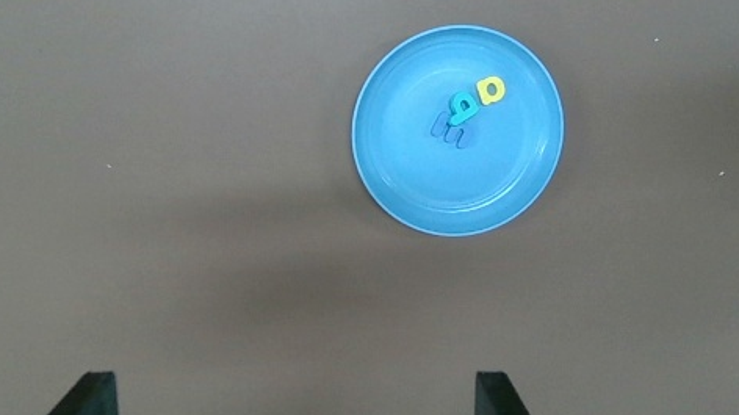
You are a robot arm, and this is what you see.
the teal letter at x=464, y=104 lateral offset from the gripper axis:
130 mm to the right
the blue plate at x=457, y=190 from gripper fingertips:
442 mm
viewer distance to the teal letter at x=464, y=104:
573 mm
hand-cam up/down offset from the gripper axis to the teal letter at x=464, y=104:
75 mm up
